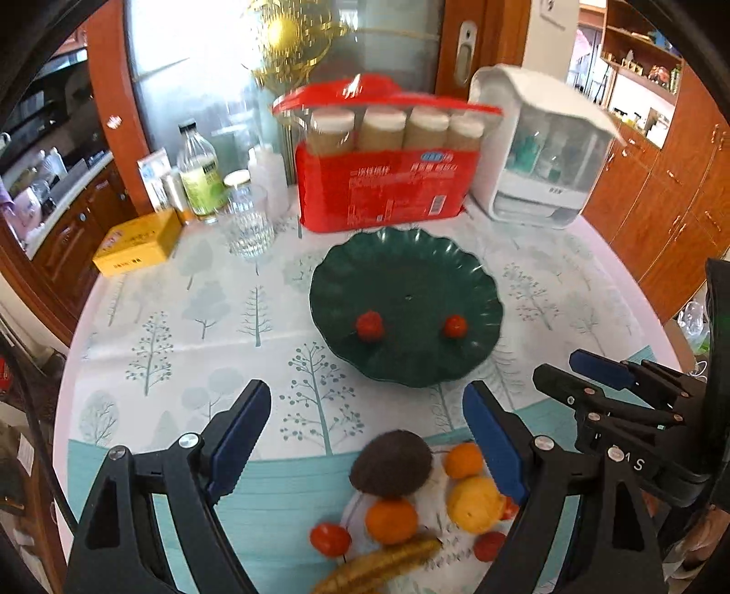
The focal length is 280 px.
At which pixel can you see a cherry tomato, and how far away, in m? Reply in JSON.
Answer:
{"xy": [455, 327], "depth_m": 0.307}

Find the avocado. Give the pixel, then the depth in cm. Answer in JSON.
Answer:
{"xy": [391, 463], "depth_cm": 19.5}

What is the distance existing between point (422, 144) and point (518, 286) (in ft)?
0.824

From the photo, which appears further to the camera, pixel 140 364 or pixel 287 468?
pixel 140 364

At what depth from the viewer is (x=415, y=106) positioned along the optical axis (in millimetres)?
299

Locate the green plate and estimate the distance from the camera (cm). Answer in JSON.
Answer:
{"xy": [405, 273], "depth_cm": 37.7}

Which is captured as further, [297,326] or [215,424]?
[297,326]

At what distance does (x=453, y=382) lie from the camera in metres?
0.295

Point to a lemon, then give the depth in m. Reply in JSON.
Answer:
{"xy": [474, 505], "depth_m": 0.178}

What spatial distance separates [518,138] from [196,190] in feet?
1.806

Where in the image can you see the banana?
(383, 564)

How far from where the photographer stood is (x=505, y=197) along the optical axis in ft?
1.421

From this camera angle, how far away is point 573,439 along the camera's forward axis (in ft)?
0.802

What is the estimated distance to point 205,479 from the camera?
0.200 ft

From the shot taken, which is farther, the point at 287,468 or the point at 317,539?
the point at 287,468

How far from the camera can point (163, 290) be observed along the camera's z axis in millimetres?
358

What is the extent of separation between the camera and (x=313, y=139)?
0.951 feet

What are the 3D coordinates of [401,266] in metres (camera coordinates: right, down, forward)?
(0.053, -0.060, 0.383)

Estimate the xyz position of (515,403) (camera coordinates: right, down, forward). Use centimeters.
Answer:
(17.6, 10.9, 27.8)

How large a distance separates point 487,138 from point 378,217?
250 mm

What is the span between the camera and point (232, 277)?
1.235 feet

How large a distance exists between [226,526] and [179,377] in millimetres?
183

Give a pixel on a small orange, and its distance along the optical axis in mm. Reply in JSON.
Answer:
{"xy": [462, 458], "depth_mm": 214}
